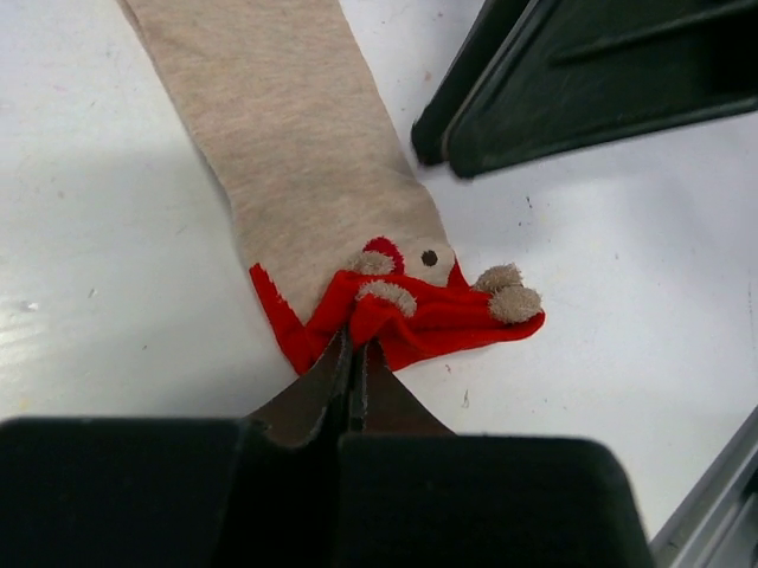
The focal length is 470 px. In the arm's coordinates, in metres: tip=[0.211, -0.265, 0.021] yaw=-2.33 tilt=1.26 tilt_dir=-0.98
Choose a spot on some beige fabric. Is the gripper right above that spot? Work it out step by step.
Beige fabric: pixel (267, 77)
Spot straight below the gripper: (340, 347)
Gap right in the picture ≈ -0.037 m
Gap up in the picture ≈ 0.091 m
Picture right, in the arm's axes = (cos(yaw), sin(yaw)) = (cos(-2.33), sin(-2.33)) = (-0.688, -0.725)
Picture up, in the arm's axes = (-sin(yaw), cos(yaw)) = (0.725, -0.688)
Move = gap right × picture right + gap up × picture up = -0.037 × (-0.688, -0.725) + 0.091 × (0.725, -0.688) = (0.091, -0.036) m
New position = tip + move = (0.211, -0.265) + (0.091, -0.036) = (0.302, -0.301) m
Distance to move = √(0.091² + (-0.036)²) = 0.098 m
Lined up (within 0.02 m)? 0.098 ≥ 0.02, so no
